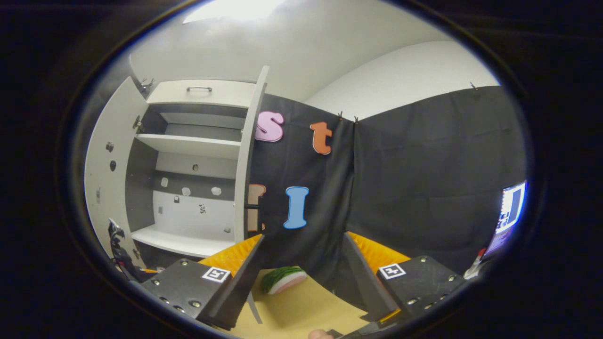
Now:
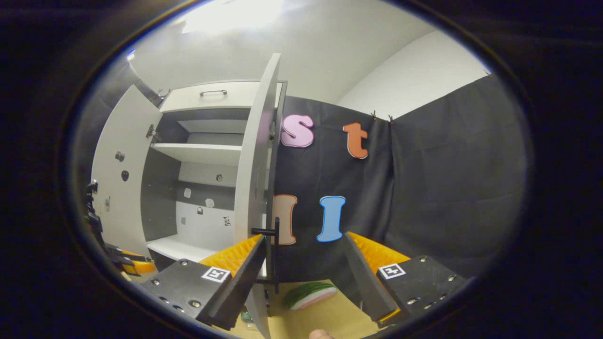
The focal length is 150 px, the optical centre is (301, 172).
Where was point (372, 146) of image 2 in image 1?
[335, 143]
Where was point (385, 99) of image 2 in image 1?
[352, 101]
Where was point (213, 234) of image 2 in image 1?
[189, 223]
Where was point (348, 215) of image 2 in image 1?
[311, 205]
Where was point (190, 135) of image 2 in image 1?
[168, 126]
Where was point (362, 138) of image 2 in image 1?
[327, 136]
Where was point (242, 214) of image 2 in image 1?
[239, 191]
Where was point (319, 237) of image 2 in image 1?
[286, 224]
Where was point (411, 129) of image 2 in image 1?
[374, 130]
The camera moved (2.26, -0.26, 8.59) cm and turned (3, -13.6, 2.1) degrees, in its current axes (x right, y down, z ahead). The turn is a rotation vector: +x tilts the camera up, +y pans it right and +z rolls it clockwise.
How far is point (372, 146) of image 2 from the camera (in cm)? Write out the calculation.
In image 1: (335, 143)
Lens distortion: too large to triangulate
Depth by eye ~ 88.3 cm
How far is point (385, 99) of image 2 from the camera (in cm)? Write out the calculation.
In image 1: (352, 101)
Lens distortion: too large to triangulate
Depth by eye ~ 107.4 cm
